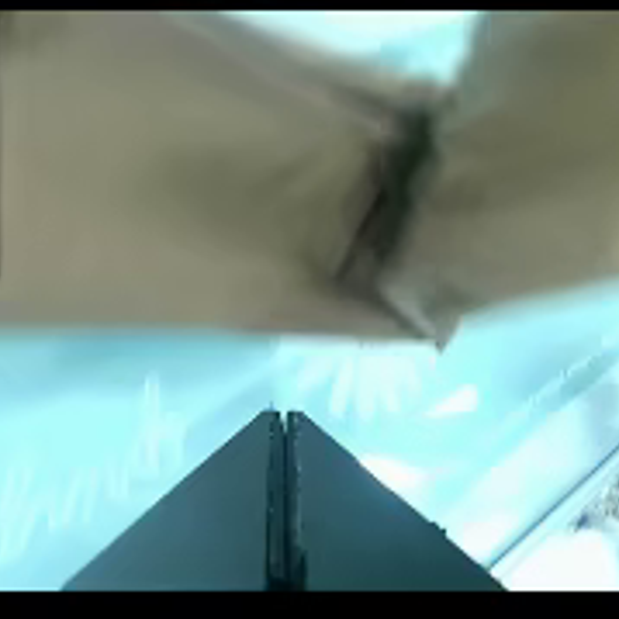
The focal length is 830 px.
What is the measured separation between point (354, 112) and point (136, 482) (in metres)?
0.22

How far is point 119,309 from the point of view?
14.11 inches

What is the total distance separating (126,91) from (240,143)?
2.34 inches

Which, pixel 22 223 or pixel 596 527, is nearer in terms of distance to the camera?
pixel 22 223

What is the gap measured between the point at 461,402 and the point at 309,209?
0.503 feet

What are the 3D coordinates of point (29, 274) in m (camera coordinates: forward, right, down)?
(0.335, -0.114, -0.014)

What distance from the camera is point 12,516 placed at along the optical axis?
0.33m

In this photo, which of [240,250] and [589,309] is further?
[589,309]

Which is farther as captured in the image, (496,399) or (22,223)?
(496,399)

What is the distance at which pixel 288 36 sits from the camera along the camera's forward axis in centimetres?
40.9

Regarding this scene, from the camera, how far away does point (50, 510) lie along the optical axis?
1.117 feet

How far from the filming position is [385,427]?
0.45 m

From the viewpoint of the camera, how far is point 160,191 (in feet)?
1.21

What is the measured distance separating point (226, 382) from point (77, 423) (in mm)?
74

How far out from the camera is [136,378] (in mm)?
364

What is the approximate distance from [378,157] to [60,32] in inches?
6.87

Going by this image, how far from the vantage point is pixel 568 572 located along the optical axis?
1.779 ft

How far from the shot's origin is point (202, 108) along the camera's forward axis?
0.38 m

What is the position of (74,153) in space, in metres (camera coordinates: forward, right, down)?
(0.345, -0.098, -0.065)

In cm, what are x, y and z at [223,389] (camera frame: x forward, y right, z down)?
(39.0, -4.1, 3.7)

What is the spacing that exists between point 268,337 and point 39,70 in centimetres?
15.8
